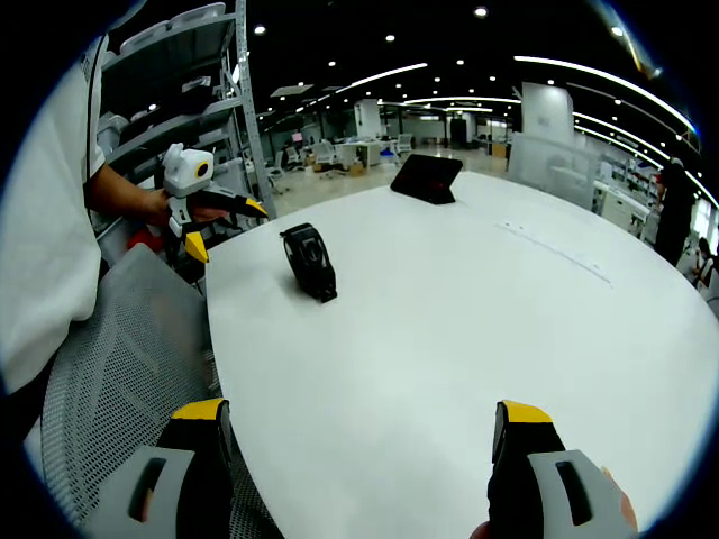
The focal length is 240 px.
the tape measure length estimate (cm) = 10.7
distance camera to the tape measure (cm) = 29.3
